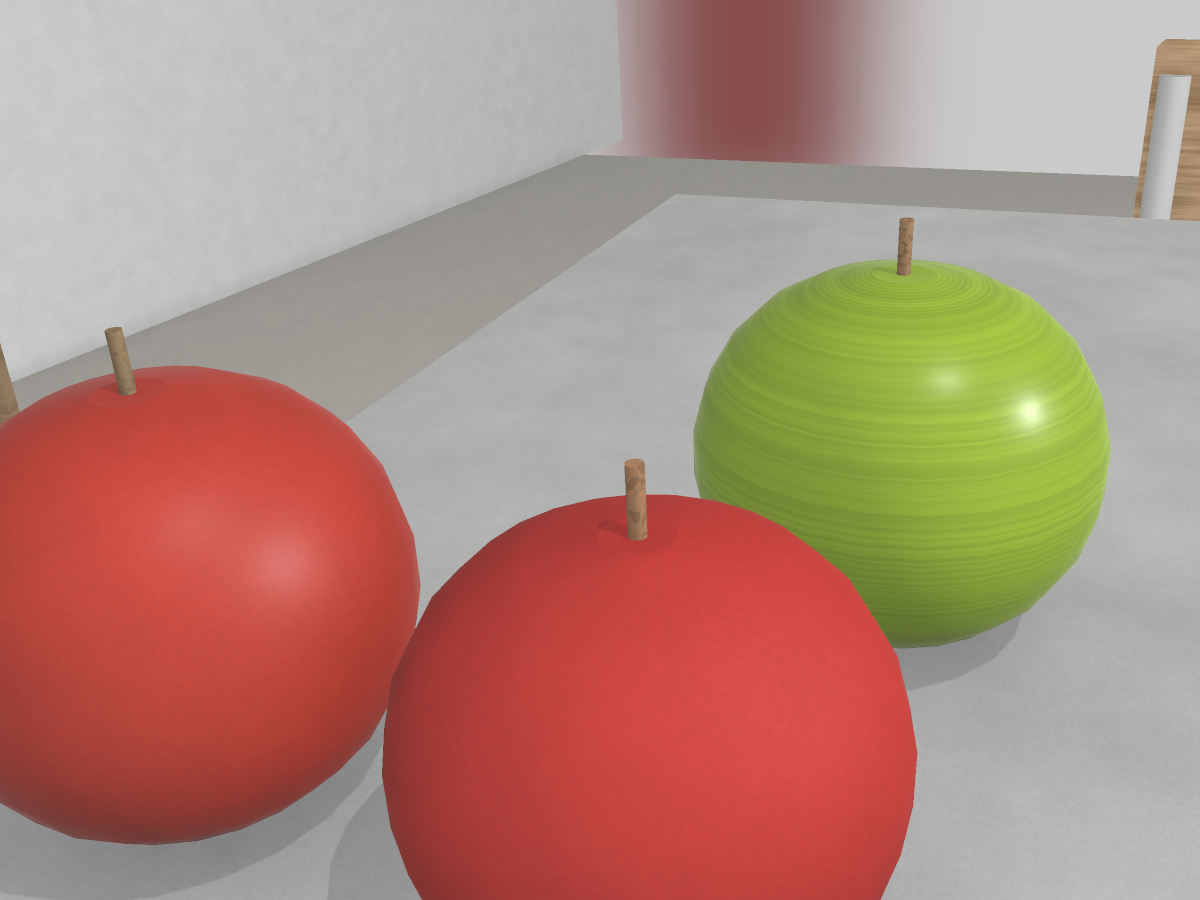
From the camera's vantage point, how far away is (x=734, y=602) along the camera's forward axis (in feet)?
0.466

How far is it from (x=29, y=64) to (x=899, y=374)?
303.2 cm

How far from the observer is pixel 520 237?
3.797m

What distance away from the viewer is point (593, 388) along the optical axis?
0.368 meters

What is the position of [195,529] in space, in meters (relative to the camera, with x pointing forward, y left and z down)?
(0.167, 0.056, 0.011)

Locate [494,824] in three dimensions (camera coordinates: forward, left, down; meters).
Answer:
(0.135, 0.012, 0.042)

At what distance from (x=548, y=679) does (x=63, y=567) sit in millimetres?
72

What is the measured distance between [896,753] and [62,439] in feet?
0.404

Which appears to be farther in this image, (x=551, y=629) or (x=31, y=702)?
(x=31, y=702)

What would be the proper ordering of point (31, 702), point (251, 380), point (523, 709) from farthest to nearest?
point (251, 380) → point (31, 702) → point (523, 709)

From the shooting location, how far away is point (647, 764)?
0.131 metres

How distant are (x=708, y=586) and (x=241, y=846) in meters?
0.103

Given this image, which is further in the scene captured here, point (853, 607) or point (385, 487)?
point (385, 487)

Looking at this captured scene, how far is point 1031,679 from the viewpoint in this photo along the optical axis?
0.228m

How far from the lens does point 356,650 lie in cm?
18.1

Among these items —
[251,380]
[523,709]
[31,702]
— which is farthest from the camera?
[251,380]

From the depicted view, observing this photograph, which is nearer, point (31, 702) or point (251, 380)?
point (31, 702)

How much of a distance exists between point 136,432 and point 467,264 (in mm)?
3444

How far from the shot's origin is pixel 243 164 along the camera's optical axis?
3.362m

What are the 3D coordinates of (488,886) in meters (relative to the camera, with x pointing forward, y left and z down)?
(0.137, 0.013, 0.050)

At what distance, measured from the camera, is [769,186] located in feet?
13.862

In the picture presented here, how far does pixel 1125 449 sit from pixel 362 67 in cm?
368.1

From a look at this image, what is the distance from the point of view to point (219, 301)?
336.2 cm
